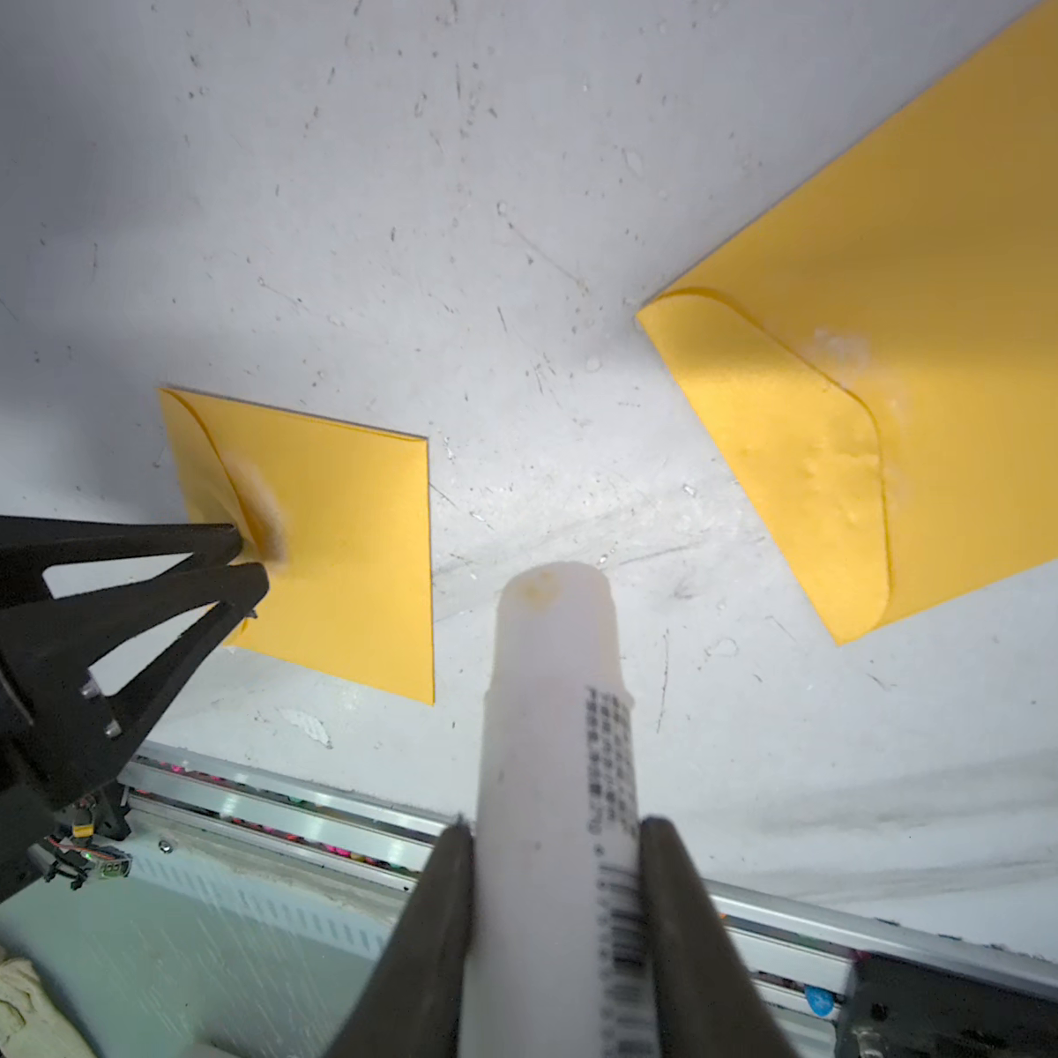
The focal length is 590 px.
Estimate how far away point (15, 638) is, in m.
0.162
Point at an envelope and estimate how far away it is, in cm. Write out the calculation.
Location: (976, 358)
Edge pixels: (885, 123), (1054, 558)
Size in pixels = √((1054 − 885)² + (558 − 123)²) = 467 px
Real size ≈ 10.9 cm
Depth = focal length × real size / size in pixels = 590 × 10.9 / 467 = 13.8 cm
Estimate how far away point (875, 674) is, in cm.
18.4
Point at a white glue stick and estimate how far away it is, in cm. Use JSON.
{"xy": [558, 994], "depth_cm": 6.4}
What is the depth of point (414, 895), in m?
0.074
